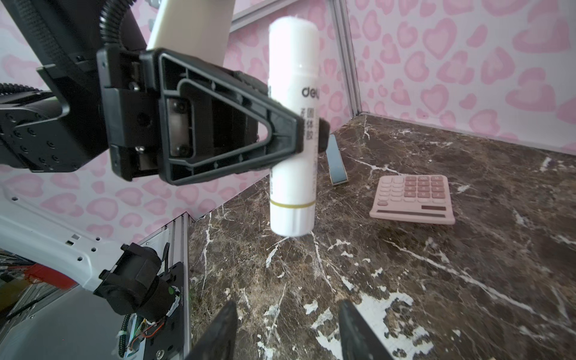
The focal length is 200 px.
**What's the fingertip-to-target distance if the target is the white glue stick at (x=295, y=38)? (in centimeters)**
roughly 10.6 cm

**How much more forward travel do the fingers need to be level with the pink calculator? (in centimeters)**
roughly 25.2 cm

**I need to center on the pink calculator. Shift left or right?**
right

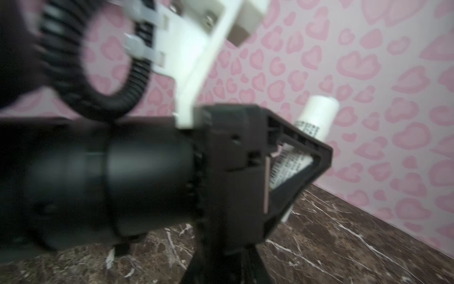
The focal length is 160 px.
**What's the fingertip-to-target distance if the target is the white glue stick? (in centimeters)**
roughly 9.3 cm

